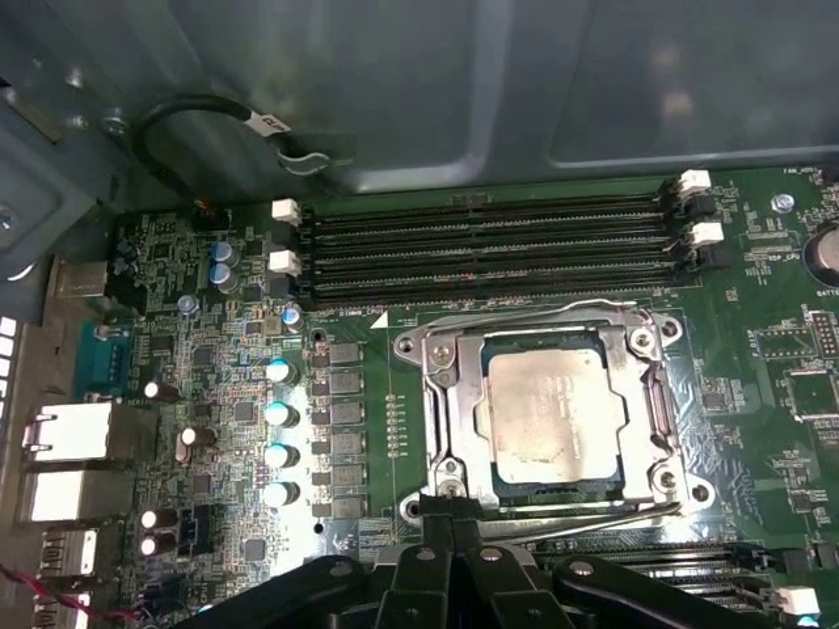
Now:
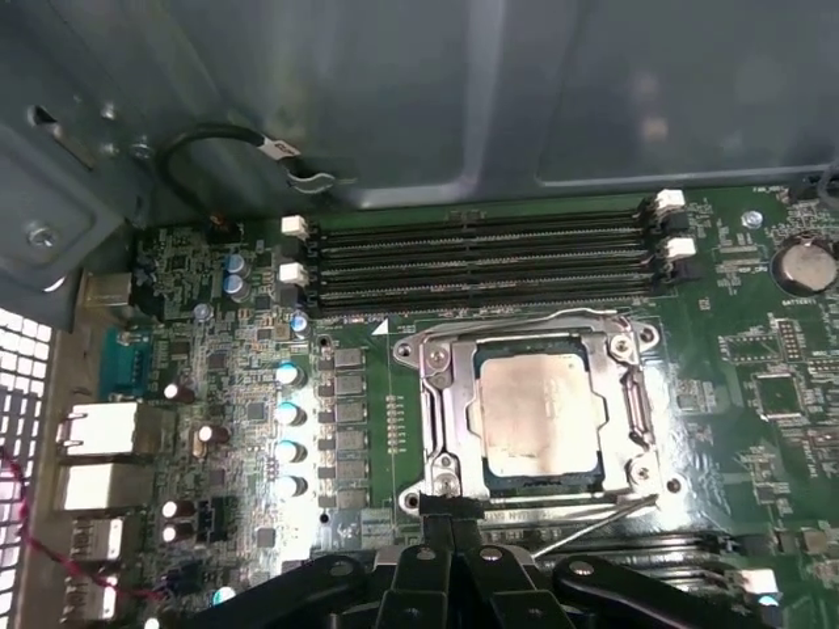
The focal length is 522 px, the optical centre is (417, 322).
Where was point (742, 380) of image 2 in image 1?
[774, 378]
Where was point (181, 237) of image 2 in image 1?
[165, 224]
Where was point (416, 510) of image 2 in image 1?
[417, 518]
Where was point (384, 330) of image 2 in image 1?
[384, 324]
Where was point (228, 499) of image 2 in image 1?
[214, 508]
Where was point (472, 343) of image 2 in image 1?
[479, 338]
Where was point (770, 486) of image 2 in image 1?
[805, 494]
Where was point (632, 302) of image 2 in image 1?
[653, 292]
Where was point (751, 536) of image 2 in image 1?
[790, 550]
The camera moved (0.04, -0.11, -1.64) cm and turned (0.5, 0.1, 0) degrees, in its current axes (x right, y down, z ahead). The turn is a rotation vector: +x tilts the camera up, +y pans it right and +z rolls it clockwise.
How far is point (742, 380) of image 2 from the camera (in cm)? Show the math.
Match in image 1: (774, 378)
Lens distortion: small
Without the rotation = (774, 378) rotated by (-0.5, -0.1, 0) degrees = (773, 383)
Disparity in x = 773 - 742 = 31 px
Pixels from centre = 773 - 417 = 356 px
Depth = (focal length * move right - pixels from centre * move ahead) / disparity = (522 * 0.04 - 356 * (-1.64)) / 31 = (20.88 - (-583.84)) / 31 = 604.72 / 31 = 19.5 cm
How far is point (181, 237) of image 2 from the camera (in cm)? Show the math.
Match in image 1: (165, 224)
Lens distortion: small
Without the rotation = (165, 224) rotated by (-0.5, -0.1, 0) degrees = (164, 229)
Disparity in x = 164 - 181 = -17 px
Pixels from centre = 164 - 417 = -253 px
Depth = (focal length * move right - pixels from centre * move ahead) / disparity = (522 * 0.04 - (-253) * (-1.64)) / (-17) = (20.88 - 414.92) / (-17) = -394.04 / (-17) = 23.2 cm
